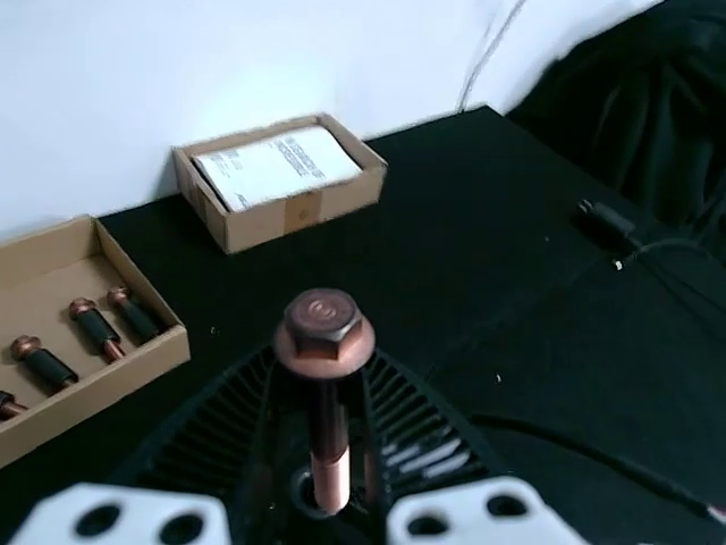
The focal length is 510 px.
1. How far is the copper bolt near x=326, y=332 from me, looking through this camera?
Approx. 11 cm
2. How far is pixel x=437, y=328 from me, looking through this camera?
Approx. 44 cm
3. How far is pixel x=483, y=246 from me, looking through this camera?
Approx. 52 cm
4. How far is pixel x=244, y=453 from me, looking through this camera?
Approx. 9 cm
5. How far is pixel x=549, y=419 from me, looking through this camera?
Approx. 41 cm
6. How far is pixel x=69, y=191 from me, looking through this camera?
Approx. 45 cm
